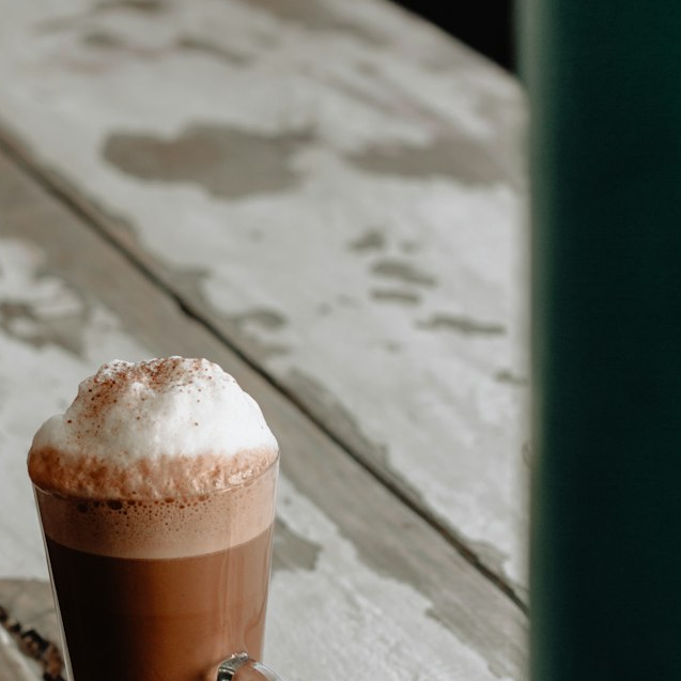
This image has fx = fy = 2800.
The frothy foam topping at (152, 434) has a depth from the camera of 0.78 m.
Along the camera's viewing axis, the hot chocolate drink at (161, 599) is 0.79 m out.
From one end to the other, the frothy foam topping at (152, 434) is roughly 0.07 m.
